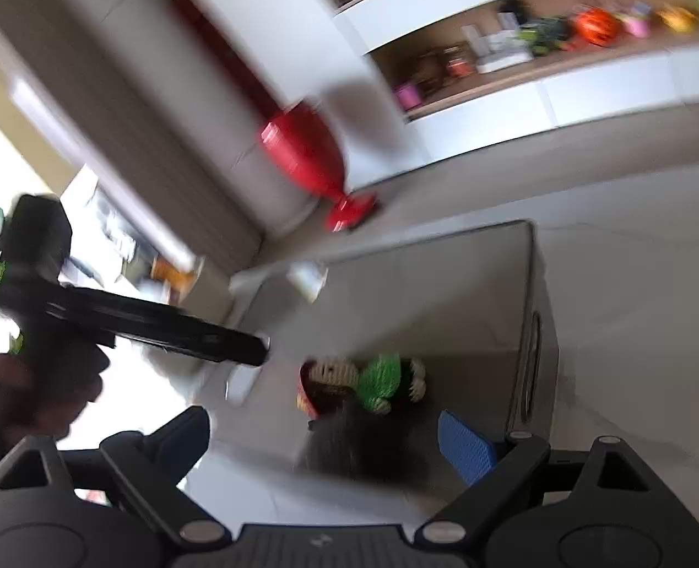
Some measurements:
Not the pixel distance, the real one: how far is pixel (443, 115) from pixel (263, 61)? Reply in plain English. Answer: Pixel (443, 115) and pixel (263, 61) sit about 0.83 metres from each other.
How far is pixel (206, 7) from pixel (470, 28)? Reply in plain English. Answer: Taking depth into account, pixel (206, 7) and pixel (470, 28) are 1.18 metres apart.
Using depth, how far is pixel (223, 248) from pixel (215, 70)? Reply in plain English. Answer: Pixel (223, 248) and pixel (215, 70) sit about 0.92 metres from each other.
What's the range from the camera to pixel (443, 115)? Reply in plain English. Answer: From the lens, pixel (443, 115) is about 1.63 metres away.
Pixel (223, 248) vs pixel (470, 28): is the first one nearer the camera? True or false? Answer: False.
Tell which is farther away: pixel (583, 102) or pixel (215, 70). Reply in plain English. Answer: Between pixel (583, 102) and pixel (215, 70), the greater distance from the camera belongs to pixel (215, 70).
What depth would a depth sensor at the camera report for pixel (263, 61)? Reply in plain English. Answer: In this image, the depth of pixel (263, 61) is roughly 1.61 metres.
